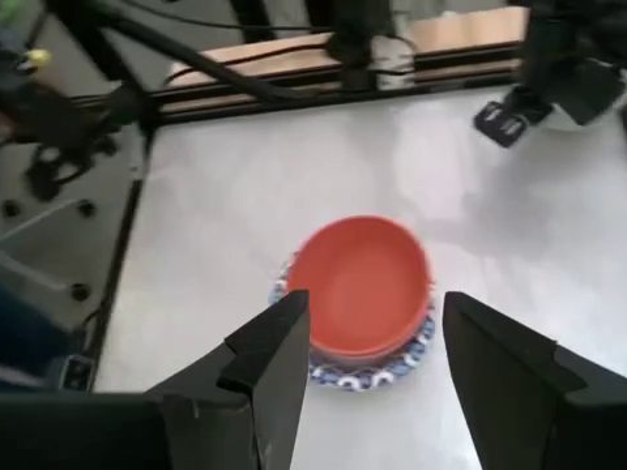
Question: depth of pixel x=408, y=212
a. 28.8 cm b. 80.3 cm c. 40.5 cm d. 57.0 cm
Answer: d

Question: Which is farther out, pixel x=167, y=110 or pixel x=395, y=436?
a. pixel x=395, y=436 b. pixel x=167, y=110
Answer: b

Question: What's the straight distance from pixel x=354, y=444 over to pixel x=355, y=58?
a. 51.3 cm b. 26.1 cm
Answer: a

